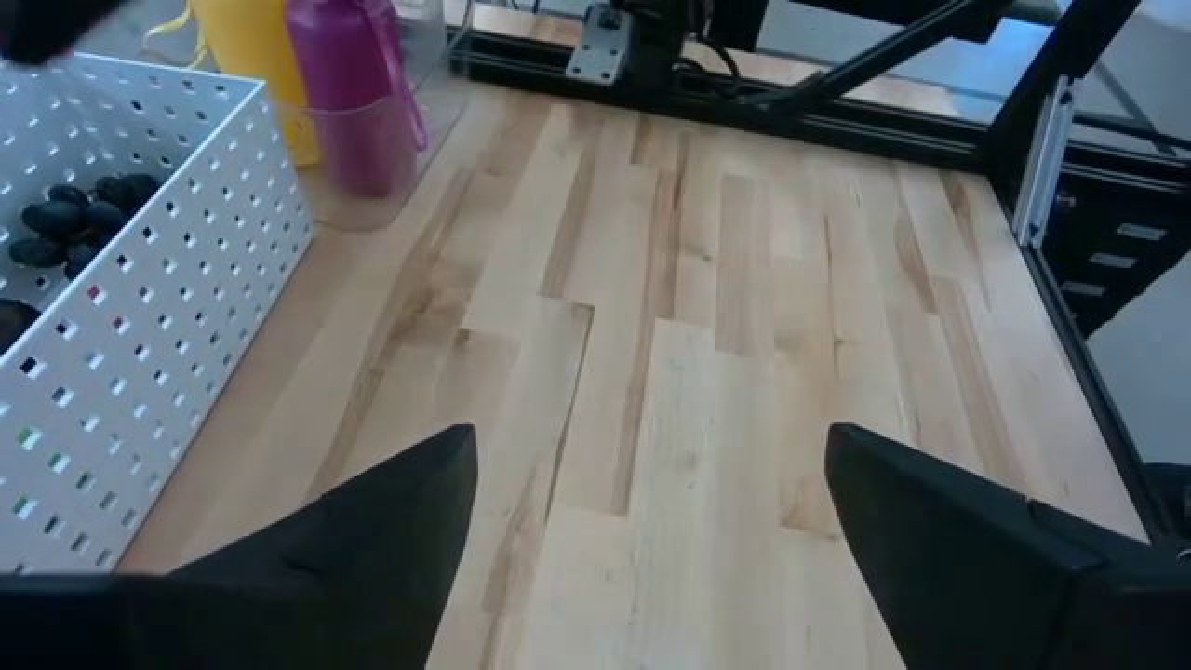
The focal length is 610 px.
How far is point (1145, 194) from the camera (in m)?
0.597
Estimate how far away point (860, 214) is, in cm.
54.5
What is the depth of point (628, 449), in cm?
36.6
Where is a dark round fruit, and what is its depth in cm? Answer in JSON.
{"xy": [51, 216], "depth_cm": 34.6}
